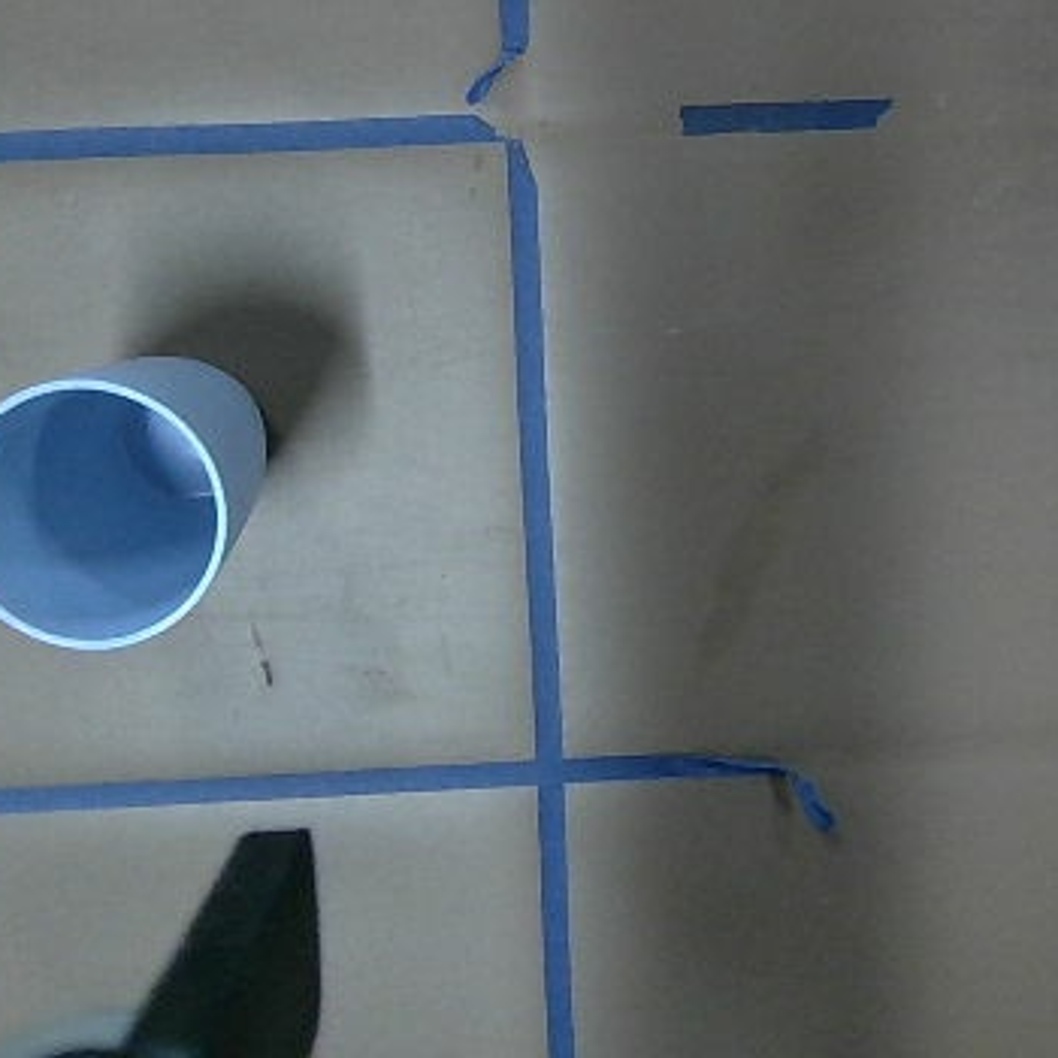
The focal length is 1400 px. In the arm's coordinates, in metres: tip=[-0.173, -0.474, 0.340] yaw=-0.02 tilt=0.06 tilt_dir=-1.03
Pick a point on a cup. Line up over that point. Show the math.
Cup: pixel (101, 497)
Going straight down, the gripper lands at: (646, 347)
Offset right in the picture ≈ -0.186 m
Offset up in the picture ≈ -0.045 m
Picture right, in the arm's axes = (cos(yaw), sin(yaw)) = (cos(-0.02), sin(-0.02)) = (1.000, -0.020)
Picture up, in the arm's axes = (-sin(yaw), cos(yaw)) = (0.020, 1.000)
Move = offset right × picture right + offset up × picture up = -0.186 × (1.000, -0.020) + (-0.045) × (0.020, 1.000) = (-0.187, -0.041) m
Goal = tip + move = (-0.173, -0.474) + (-0.187, -0.041) = (-0.360, -0.515) m
Length of the move = √((-0.187)² + (-0.041)²) = 0.191 m
Lined up to begin with (within 0.02 m)? 0.191 ≥ 0.02, so no
